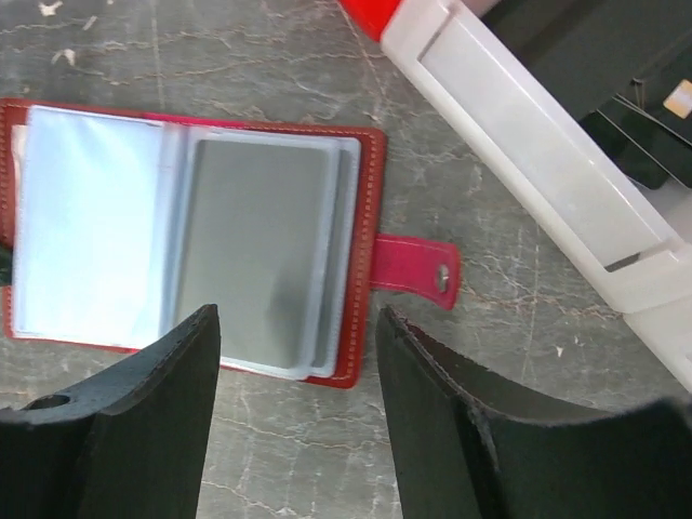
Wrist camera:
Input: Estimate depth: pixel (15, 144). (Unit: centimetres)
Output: 18.2 cm
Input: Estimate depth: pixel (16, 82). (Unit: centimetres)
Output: 20.4 cm
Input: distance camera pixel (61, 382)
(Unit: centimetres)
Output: 20.2 cm
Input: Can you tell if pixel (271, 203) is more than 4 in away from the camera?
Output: yes
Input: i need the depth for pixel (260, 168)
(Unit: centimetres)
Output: 18.6 cm
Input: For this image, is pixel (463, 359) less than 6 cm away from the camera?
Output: no
